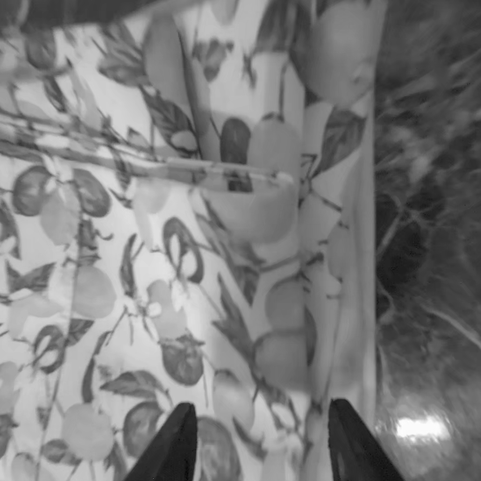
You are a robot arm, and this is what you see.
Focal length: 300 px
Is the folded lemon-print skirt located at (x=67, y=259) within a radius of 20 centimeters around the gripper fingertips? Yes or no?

Yes.

